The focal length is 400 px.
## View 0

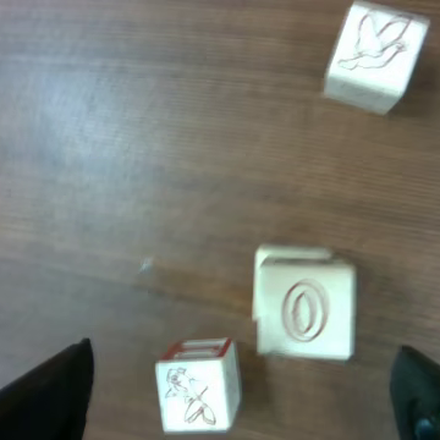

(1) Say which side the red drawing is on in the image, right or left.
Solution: right
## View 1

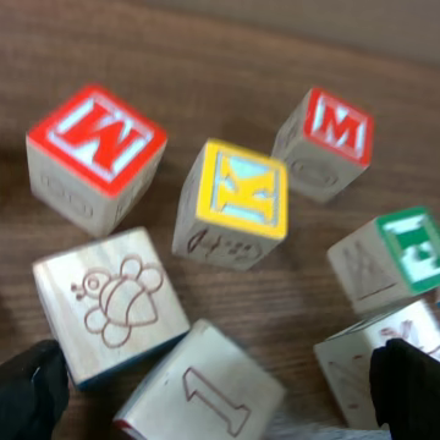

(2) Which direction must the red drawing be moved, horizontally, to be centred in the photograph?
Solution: right
